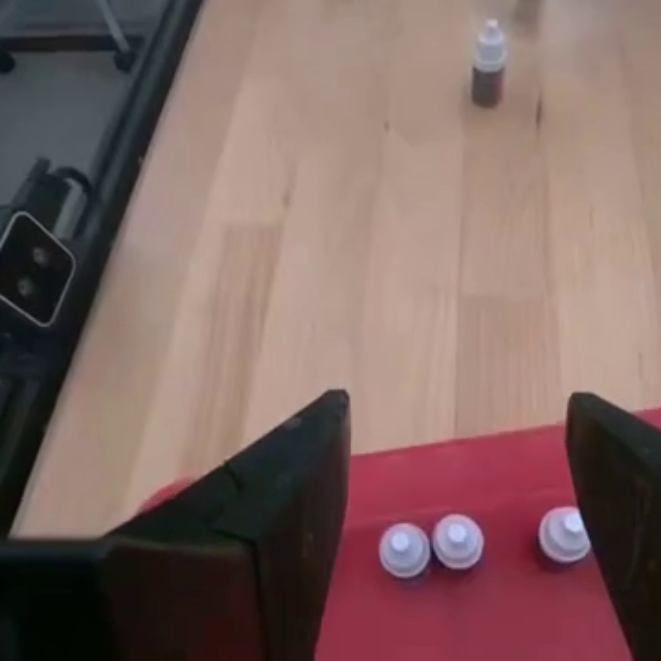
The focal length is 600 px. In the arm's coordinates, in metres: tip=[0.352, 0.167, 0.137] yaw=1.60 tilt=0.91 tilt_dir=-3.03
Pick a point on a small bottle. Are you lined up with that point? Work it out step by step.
Small bottle: pixel (456, 531)
Where the gripper would land if it went straight down: (472, 547)
Gap right in the picture ≈ -0.005 m
Gap up in the picture ≈ 0.005 m
Picture right, in the arm's axes = (cos(yaw), sin(yaw)) = (cos(1.60), sin(1.60)) = (-0.029, 1.000)
Picture up, in the arm's axes = (-sin(yaw), cos(yaw)) = (-1.000, -0.029)
Move = gap right · picture right + gap up · picture up = -0.005 · (-0.029, 1.000) + 0.005 · (-1.000, -0.029) = (-0.005, -0.005) m
Goal = tip + move = (0.352, 0.167) + (-0.005, -0.005) = (0.347, 0.162) m
Distance to move = √((-0.005)² + (-0.005)²) = 0.007 m
Lined up (within 0.02 m)? 0.007 < 0.02, so yes
